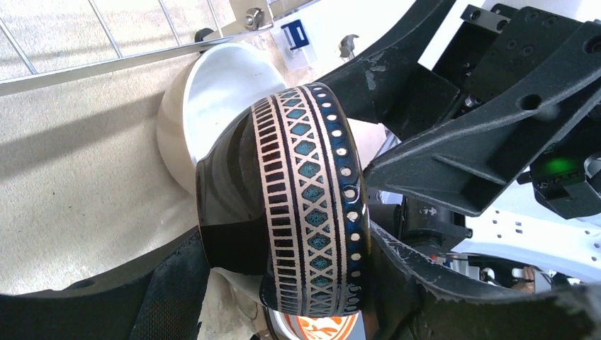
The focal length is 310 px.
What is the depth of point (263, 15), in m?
0.208
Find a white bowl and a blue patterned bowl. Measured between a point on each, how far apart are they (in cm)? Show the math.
White bowl: pixel (232, 77), depth ~ 22.9 cm
Blue patterned bowl: pixel (282, 200), depth ~ 10.0 cm
Gap across the image ~ 9.4 cm
Depth gap = 22.9 - 10.0 = 12.9 cm
Total distance = sqrt(gap across the image**2 + depth gap**2) = sqrt(9.4**2 + 12.9**2) = 16.0 cm
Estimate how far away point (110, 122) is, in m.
0.185
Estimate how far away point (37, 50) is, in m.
0.158
